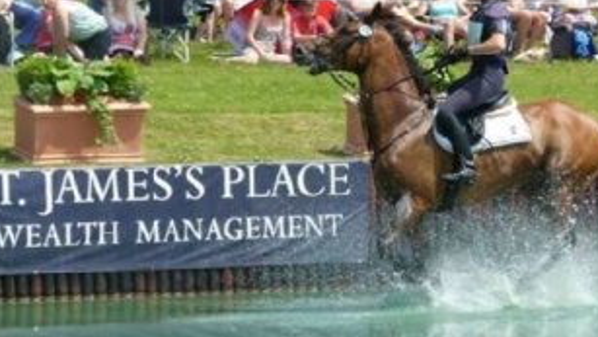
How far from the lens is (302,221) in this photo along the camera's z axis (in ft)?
73.5

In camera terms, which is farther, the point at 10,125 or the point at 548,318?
the point at 10,125

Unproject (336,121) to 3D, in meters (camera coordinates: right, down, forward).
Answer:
(0.38, -0.48, 25.20)

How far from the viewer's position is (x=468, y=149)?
2041cm

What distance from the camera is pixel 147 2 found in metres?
28.8

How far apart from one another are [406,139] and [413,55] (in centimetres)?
83

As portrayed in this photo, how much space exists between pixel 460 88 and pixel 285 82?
22.3 ft

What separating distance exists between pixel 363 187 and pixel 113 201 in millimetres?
2325

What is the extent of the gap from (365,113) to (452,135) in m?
0.82

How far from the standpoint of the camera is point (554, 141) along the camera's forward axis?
21.1 metres

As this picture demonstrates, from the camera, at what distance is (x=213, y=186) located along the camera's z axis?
22.3m

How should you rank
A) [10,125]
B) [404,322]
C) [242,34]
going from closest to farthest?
[404,322]
[10,125]
[242,34]

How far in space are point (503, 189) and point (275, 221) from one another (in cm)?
233

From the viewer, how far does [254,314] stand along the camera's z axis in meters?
20.9

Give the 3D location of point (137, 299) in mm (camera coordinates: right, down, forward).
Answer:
(-1453, 1175, 22064)

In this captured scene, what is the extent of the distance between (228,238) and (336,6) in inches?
274

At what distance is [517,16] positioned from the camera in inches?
1111

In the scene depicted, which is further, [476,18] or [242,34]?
[242,34]

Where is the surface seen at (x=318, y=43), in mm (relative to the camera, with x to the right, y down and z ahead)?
(163, -1045, 20510)

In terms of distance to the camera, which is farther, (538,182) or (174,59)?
(174,59)

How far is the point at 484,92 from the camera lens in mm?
20458

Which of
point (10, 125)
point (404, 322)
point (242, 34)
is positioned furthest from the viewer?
point (242, 34)

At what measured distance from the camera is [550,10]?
29100 mm
